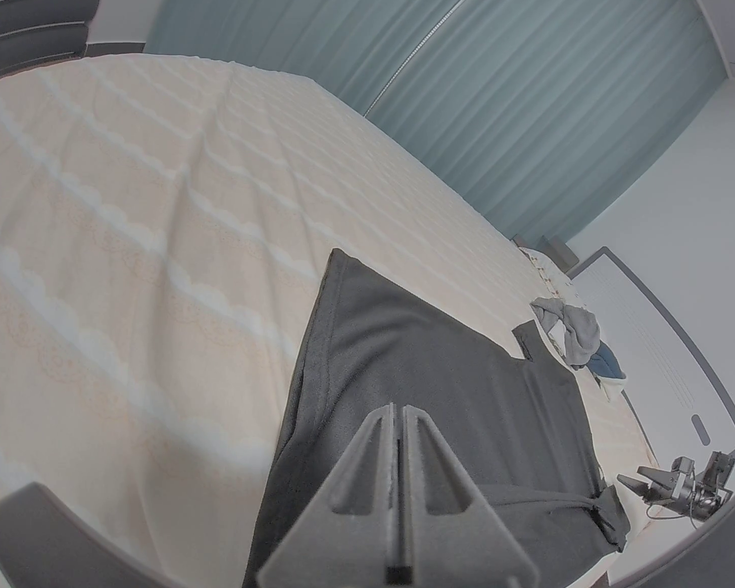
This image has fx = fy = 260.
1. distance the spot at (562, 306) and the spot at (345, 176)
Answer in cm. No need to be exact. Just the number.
73
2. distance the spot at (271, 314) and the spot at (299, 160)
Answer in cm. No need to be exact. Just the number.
28
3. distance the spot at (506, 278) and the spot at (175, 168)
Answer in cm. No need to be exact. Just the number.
77
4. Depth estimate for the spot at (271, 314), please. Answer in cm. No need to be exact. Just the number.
18
